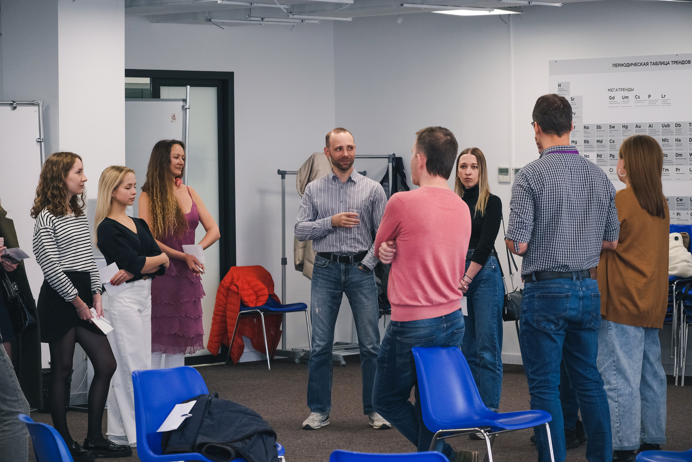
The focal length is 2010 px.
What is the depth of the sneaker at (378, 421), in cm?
1209.3
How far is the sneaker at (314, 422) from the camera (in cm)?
1212.9
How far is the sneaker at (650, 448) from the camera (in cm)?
1061.7
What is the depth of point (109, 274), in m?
11.167
